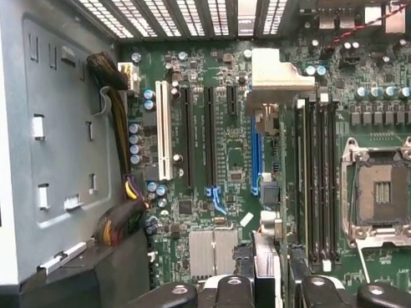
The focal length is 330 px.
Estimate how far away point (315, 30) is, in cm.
29.1
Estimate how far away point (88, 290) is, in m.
0.18
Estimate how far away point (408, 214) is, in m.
0.30
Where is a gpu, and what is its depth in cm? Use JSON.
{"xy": [268, 278], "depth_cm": 12.4}
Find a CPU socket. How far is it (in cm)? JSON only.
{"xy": [381, 194], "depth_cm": 30.3}
